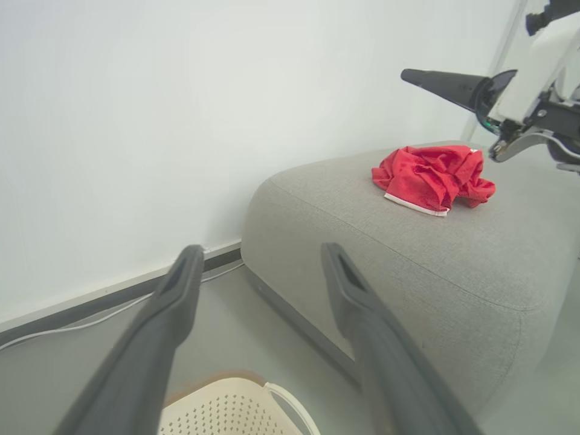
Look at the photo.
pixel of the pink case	Not in the image
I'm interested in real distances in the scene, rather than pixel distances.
pixel 222,298 → pixel 223,333 length	11.4 centimeters
pixel of the grey seat	425,259
true distance pixel 444,159 to pixel 293,306	40.0 centimeters
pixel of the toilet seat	Not in view
